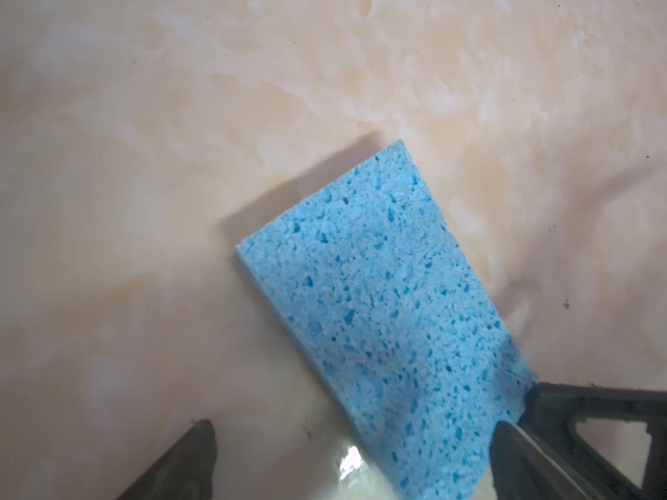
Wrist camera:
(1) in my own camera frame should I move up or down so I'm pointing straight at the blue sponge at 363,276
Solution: Up.
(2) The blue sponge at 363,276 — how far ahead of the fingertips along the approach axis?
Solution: Around 0.037 metres.
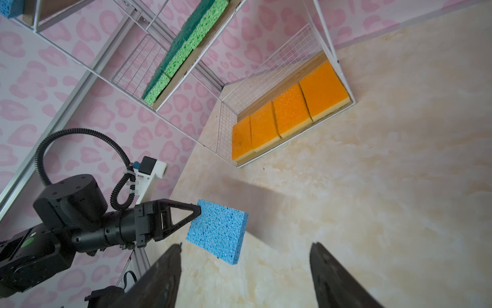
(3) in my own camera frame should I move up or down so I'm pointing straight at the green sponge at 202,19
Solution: Up.
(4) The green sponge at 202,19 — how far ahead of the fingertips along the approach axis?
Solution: Around 0.200 metres.
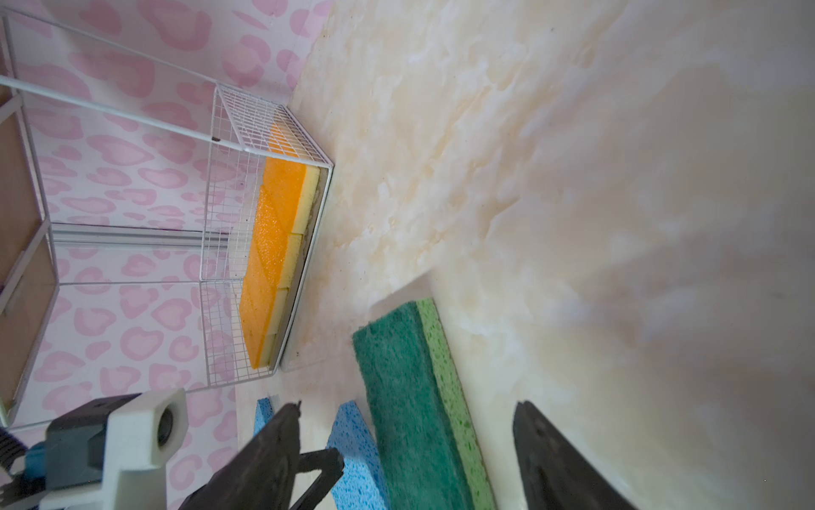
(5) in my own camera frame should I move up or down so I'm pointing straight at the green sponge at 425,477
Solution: Down.
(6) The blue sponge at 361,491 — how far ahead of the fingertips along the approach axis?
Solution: Around 0.057 metres.
